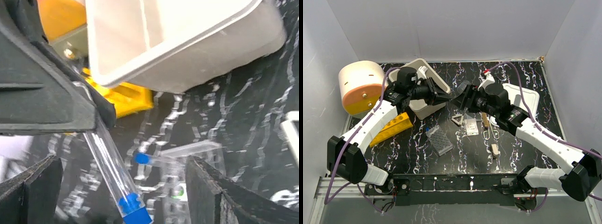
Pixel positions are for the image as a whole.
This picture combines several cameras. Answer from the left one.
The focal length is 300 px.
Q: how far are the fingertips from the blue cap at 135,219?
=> Estimated at 28 millimeters.
